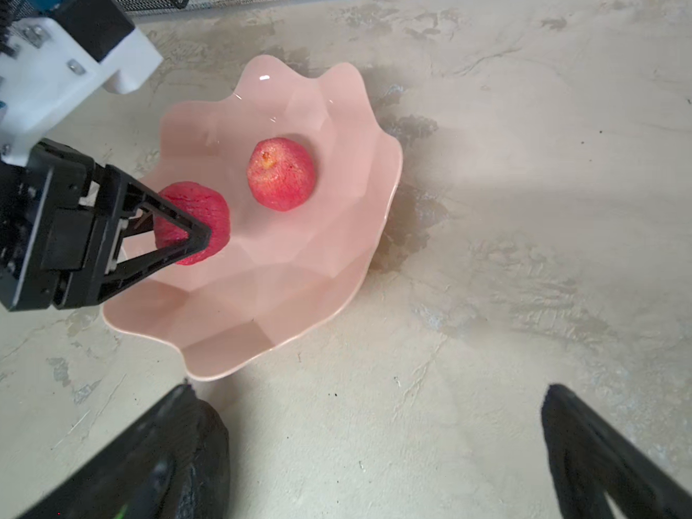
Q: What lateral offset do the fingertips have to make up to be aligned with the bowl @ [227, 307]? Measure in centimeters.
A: left: 11 centimeters
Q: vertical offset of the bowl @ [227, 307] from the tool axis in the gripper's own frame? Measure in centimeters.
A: down: 10 centimeters
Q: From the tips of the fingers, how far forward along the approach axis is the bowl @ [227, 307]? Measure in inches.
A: 6 inches
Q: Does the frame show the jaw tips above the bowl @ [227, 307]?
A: no
